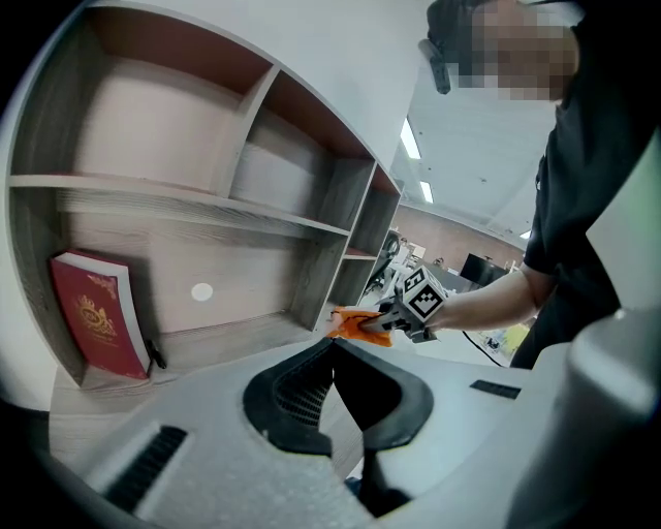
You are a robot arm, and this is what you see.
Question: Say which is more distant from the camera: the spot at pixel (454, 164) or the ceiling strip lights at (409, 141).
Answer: spot at pixel (454, 164)

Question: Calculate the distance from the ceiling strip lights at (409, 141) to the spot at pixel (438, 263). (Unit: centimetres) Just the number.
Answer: 276.1

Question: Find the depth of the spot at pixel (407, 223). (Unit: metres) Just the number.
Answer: 4.933

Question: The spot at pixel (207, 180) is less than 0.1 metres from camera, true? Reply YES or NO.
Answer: NO.

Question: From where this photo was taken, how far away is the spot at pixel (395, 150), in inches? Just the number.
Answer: 25.1

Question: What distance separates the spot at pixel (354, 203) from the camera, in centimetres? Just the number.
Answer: 40.3

